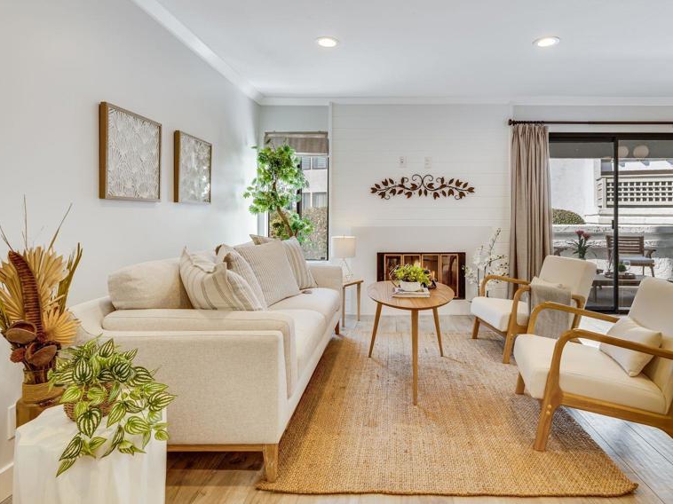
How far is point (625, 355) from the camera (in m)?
2.074
